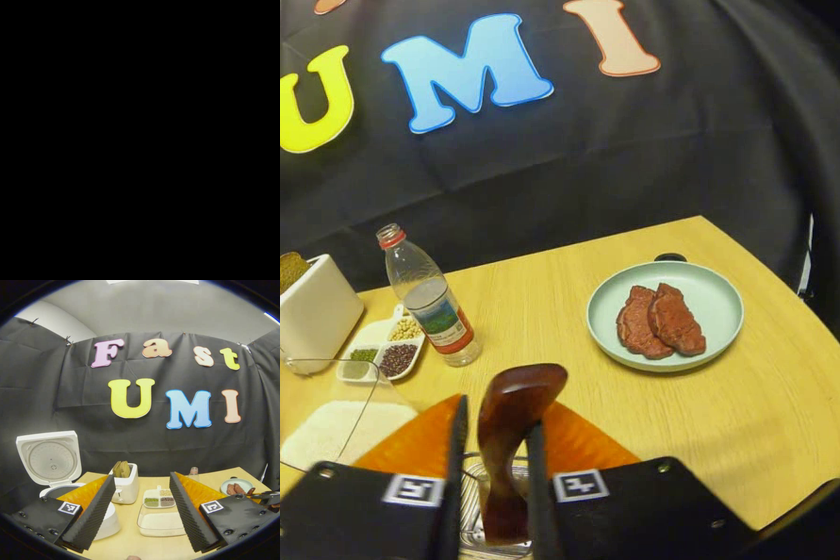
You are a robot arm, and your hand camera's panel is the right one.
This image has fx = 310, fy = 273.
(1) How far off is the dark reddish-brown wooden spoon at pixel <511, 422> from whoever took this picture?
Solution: 95 mm
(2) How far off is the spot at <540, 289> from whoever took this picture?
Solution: 494 mm
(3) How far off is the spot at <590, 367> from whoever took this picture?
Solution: 338 mm
